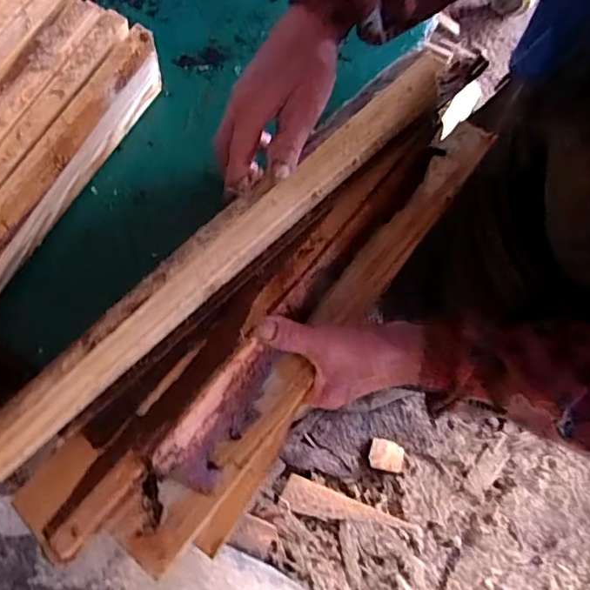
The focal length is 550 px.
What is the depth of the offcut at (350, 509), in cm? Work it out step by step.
Endpoints: (288, 478), (417, 530)
Real size ≈ 30.9 cm
Size in the image = √((417 - 288)² + (530 - 478)²) = 139 px
Distance from the camera = focal length × real size / size in the image = 550 × 30.9 / 139 = 122.3 cm
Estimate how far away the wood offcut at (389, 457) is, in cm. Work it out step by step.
Endpoints: (368, 452), (405, 460)
Real size ≈ 8.6 cm
Size in the image = √((405 - 368)² + (460 - 452)²) = 38 px
Distance from the camera = focal length × real size / size in the image = 550 × 8.6 / 38 = 124.5 cm
